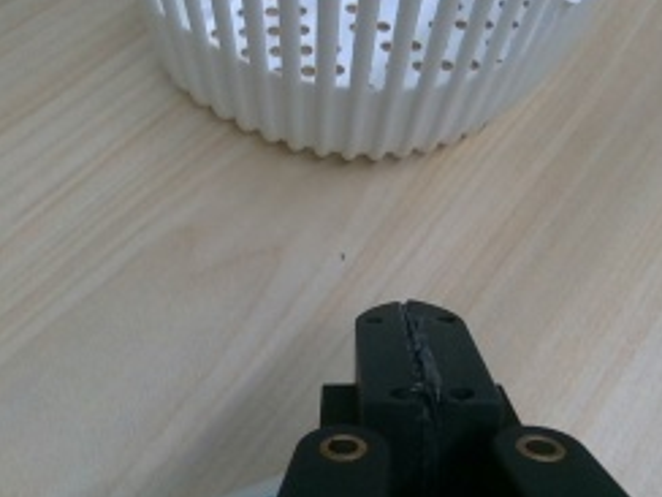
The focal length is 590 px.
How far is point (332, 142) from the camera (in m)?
0.154
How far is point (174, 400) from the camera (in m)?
0.136
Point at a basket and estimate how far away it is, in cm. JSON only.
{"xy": [362, 71], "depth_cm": 12.8}
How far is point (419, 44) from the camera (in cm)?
12.5
